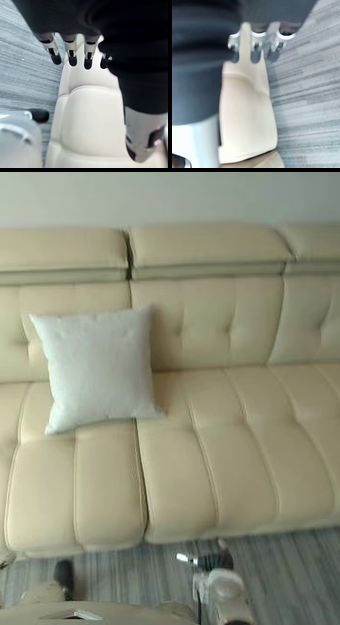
The picture puts the spot at pixel (320, 108) at a depth of 589 millimetres.
Of the two, the spot at pixel (205, 127) and the spot at pixel (308, 37), the farther is the spot at pixel (308, 37).
The actual distance between the spot at pixel (308, 37) and the spot at pixel (318, 34) is close to 40 millimetres.
Comparing the spot at pixel (318, 34) with the spot at pixel (187, 120), the object at greater depth is the spot at pixel (318, 34).
The depth of the spot at pixel (257, 7) is 71 millimetres.
The z-distance from the camera to the spot at pixel (317, 98) is 597 millimetres.
